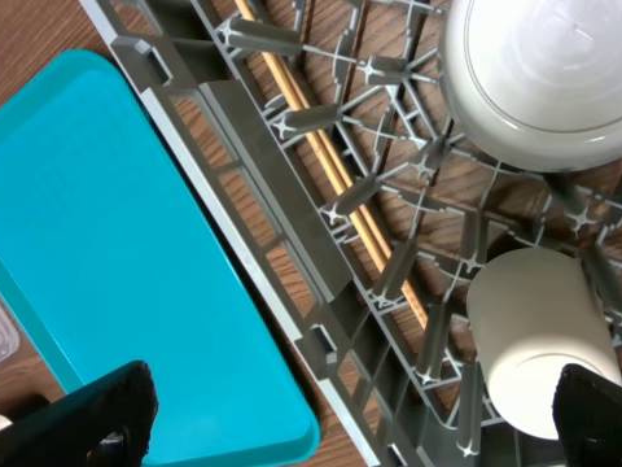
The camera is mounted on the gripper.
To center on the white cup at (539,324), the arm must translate right.
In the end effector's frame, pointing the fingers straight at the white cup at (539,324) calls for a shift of 0.083 m to the right and 0.044 m down.
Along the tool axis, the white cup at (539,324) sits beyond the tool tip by 0.082 m.
